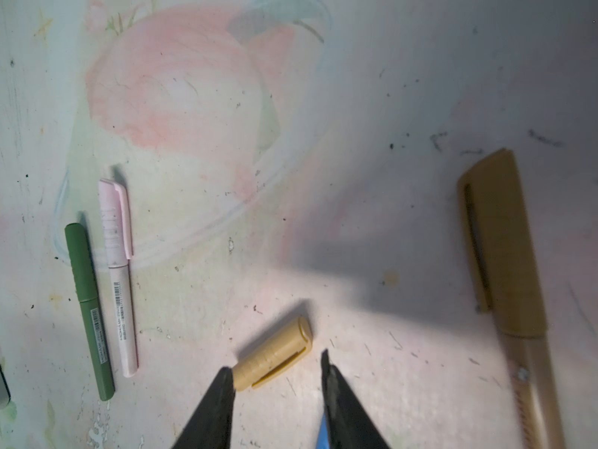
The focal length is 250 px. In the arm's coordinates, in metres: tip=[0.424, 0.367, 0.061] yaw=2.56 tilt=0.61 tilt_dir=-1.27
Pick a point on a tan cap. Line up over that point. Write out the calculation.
Tan cap: pixel (273, 352)
Spot straight below the gripper: (304, 339)
Offset right in the picture ~ -0.016 m
Offset up in the picture ~ -0.010 m
Picture right, in the arm's axes = (cos(yaw), sin(yaw)) = (cos(2.56), sin(2.56)) = (-0.836, 0.549)
Picture up, in the arm's axes = (-sin(yaw), cos(yaw)) = (-0.549, -0.836)
Move = offset right * picture right + offset up * picture up = -0.016 * (-0.836, 0.549) + (-0.010) * (-0.549, -0.836) = (0.019, 0.000) m
New position = tip + move = (0.424, 0.367) + (0.019, 0.000) = (0.443, 0.367) m
Length of the move = sqrt(0.019**2 + 0.000**2) = 0.019 m
Lined up before the move (within 0.02 m)? 0.019 < 0.02, so yes
